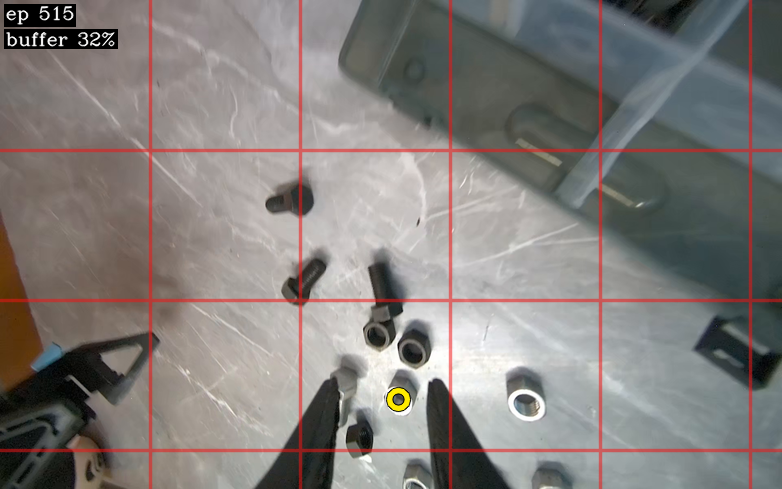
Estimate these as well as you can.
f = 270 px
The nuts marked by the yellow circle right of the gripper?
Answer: Yes.
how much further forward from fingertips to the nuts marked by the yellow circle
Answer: 88 millimetres.
